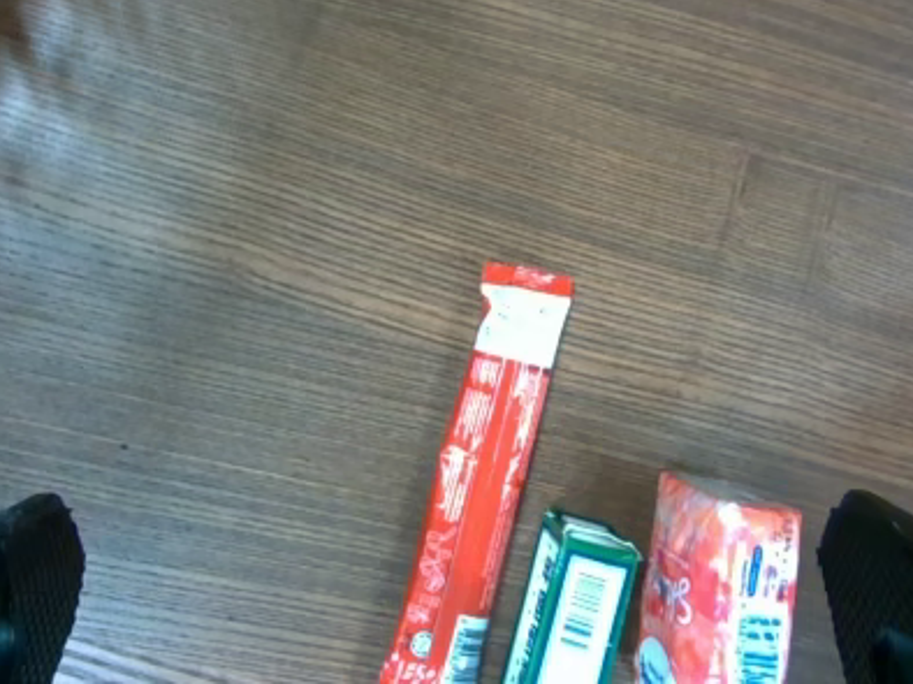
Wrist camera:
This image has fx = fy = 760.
gap between jaw tips and the green packet located at (585,564)? Answer: 0.15 m
Do you know how far the fingertips are from the red stick packet located at (529,293)? Answer: 0.16 m
